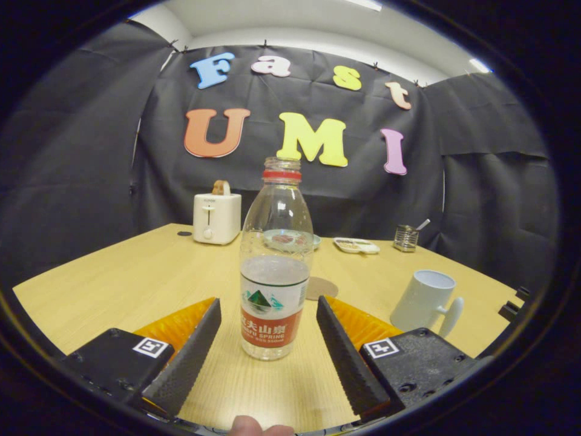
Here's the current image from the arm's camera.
The distance from the camera to the white toaster located at (216, 218) is 54.1 cm.
The distance separating the surface at (223, 126) and the plate located at (291, 240) is roughly 89.6 cm.
distance from the white mug located at (424, 301) to the wooden table located at (131, 284) is roughly 48.1 cm
Between the white toaster located at (216, 218) and the small white tray located at (356, 245), the distance is 46.8 cm.
The camera is separated from the white mug located at (424, 301) by 19.9 cm.
Looking at the wooden table located at (131, 284) and the small white tray located at (356, 245), the one further back is the small white tray.
